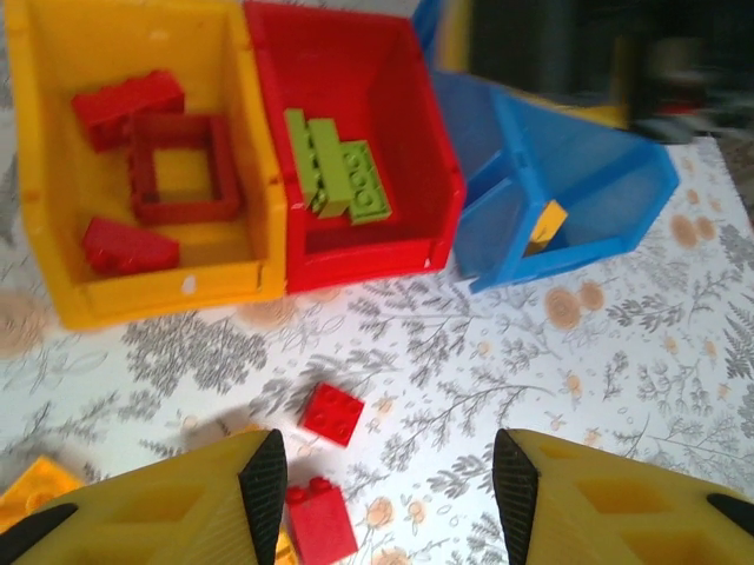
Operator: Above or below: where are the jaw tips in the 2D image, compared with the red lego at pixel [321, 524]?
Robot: In the 2D image, the jaw tips are above the red lego at pixel [321, 524].
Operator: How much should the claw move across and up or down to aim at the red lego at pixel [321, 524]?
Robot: Roughly 1.4 inches to the left and 6.5 inches down.
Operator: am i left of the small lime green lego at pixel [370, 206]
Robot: no
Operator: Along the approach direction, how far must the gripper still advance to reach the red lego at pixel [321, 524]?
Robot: Around 4.1 inches to go.
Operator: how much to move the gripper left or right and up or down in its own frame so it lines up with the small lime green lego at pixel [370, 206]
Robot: Aligning the claw with the small lime green lego at pixel [370, 206] in the tool frame takes 0.4 inches to the left and 1.1 inches down.
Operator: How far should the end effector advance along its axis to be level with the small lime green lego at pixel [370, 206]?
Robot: Around 10.6 inches forward.
